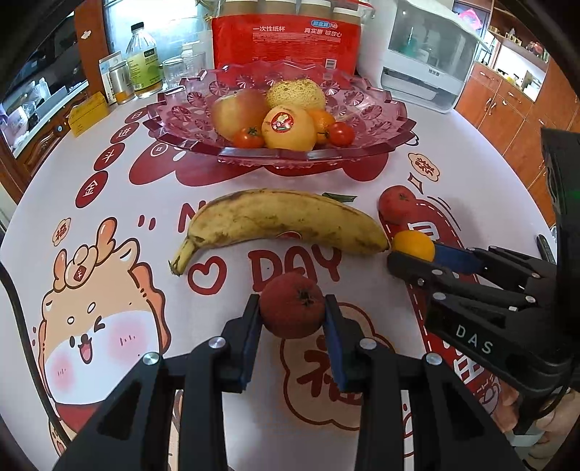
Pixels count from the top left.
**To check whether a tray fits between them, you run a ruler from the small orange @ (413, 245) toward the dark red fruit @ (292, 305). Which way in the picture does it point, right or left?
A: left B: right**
A: left

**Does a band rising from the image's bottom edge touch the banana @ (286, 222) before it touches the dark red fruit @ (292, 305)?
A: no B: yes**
A: no

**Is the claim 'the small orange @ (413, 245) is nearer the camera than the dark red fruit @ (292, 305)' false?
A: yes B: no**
A: yes

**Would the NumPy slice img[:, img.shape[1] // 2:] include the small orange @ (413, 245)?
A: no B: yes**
B: yes

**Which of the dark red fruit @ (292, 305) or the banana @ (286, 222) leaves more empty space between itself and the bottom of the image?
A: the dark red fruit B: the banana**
B: the banana

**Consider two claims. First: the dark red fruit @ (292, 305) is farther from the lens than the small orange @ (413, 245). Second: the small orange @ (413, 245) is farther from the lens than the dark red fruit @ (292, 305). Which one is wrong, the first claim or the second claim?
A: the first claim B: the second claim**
A: the first claim

